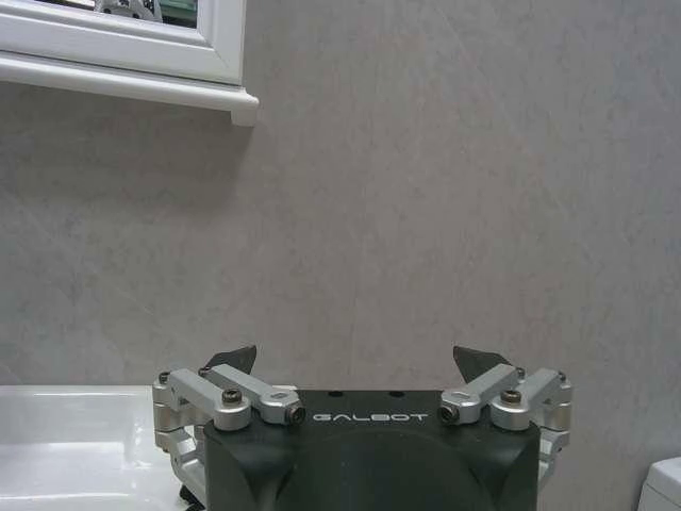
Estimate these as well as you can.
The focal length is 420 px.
Question: At what distance from the camera does the washbasin seen at <64, 448> appear?
A: 20.2 inches B: 4.5 inches C: 9.5 inches D: 42.8 inches
Answer: A

Question: depth from camera for point <103, 177>
A: 43.2 inches B: 92.8 inches C: 20.1 inches
Answer: C

Question: How far back from the lens is point <295, 168>?
A: 21.9 inches B: 43.3 inches
Answer: A

Question: Camera-to-point <614, 292> range?
A: 27.4 inches B: 13.9 inches C: 54.3 inches D: 7.0 inches
Answer: A

Question: how far is the washbasin seen at <64, 448> from point <212, 27> in real life
A: 20.9 inches B: 87.9 inches C: 42.8 inches D: 10.2 inches
Answer: A

Question: i need the depth for point <54, 46>
A: 33.6 inches B: 15.3 inches
Answer: B

Question: If I drew a straight line from point <175, 133> to point <295, 168>, how long would it be?
A: 3.5 inches B: 11.0 inches C: 6.2 inches D: 2.0 inches
Answer: C

Question: What's the depth of point <212, 27> in this frame?
A: 30.4 inches B: 16.3 inches
Answer: B

